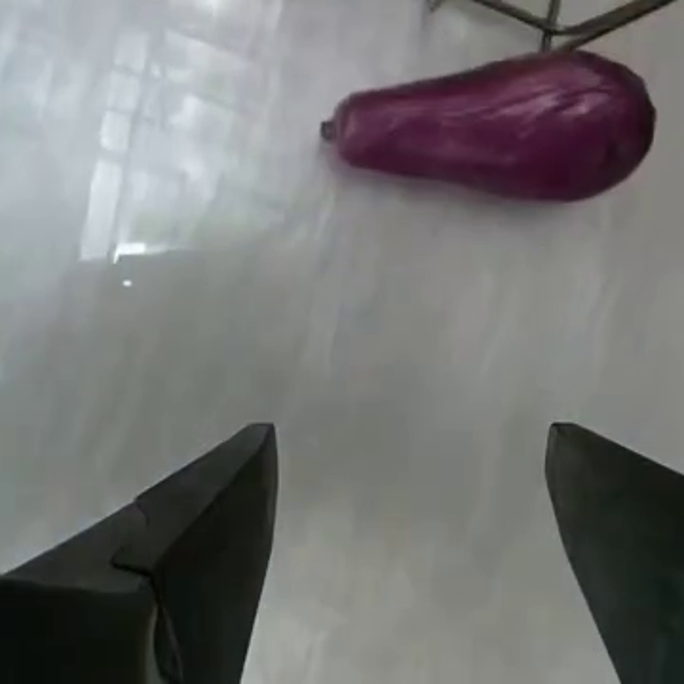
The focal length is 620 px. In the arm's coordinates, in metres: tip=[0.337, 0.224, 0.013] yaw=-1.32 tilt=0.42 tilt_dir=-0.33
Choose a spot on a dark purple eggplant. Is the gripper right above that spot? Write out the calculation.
Dark purple eggplant: pixel (529, 130)
Where the gripper would land: (397, 448)
Error right in the image ≈ 0.017 m
Error up in the image ≈ 0.055 m
Image right, in the arm's axes = (cos(yaw), sin(yaw)) = (cos(-1.32), sin(-1.32)) = (0.248, -0.969)
Image up, in the arm's axes = (-sin(yaw), cos(yaw)) = (0.969, 0.248)
Move = error right * image right + error up * image up = 0.017 * (0.248, -0.969) + 0.055 * (0.969, 0.248) = (0.058, -0.003) m
Goal = tip + move = (0.337, 0.224) + (0.058, -0.003) = (0.395, 0.221) m
Distance to move = sqrt(0.058^2 + (-0.003)^2) = 0.058 m
Lined up (within 0.02 m)? 0.058 >= 0.02, so no
